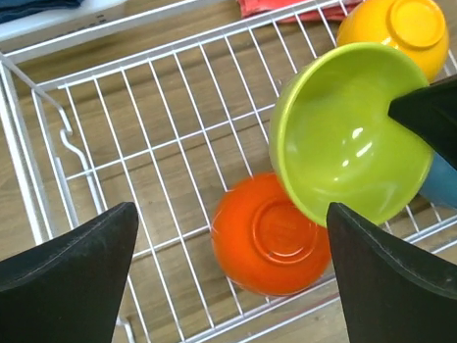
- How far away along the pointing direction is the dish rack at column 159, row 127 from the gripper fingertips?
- ~20.6 cm.
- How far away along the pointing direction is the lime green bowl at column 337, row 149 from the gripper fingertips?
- ~9.7 cm.
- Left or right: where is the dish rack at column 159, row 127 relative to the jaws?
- Left.
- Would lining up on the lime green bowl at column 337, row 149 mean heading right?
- Yep.
